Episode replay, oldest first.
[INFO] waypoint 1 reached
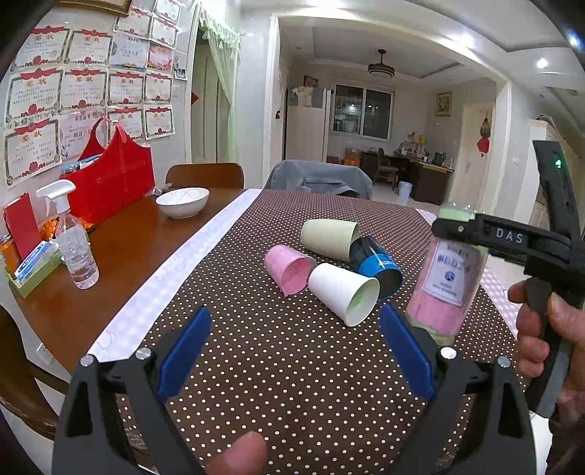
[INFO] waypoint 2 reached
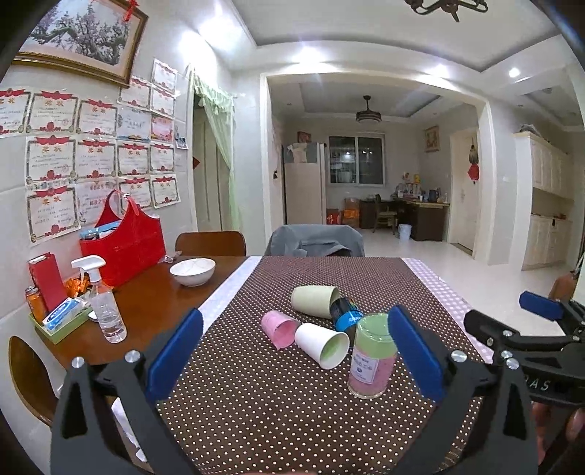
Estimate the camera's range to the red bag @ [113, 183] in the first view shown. 59.5 centimeters
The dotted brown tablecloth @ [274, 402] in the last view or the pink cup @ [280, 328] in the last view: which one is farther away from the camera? The pink cup
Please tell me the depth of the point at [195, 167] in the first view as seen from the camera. 99.8 centimeters
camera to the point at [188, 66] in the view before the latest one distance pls 106.3 centimeters
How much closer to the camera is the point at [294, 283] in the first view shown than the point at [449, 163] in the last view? 287.3 centimeters
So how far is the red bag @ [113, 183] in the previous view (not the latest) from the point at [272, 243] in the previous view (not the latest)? 64.7 centimeters
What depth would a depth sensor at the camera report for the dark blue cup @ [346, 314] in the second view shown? 43.2 centimeters
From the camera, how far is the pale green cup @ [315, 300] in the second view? 50.5 centimeters
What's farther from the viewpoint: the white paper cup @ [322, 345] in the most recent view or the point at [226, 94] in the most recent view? The point at [226, 94] in the most recent view
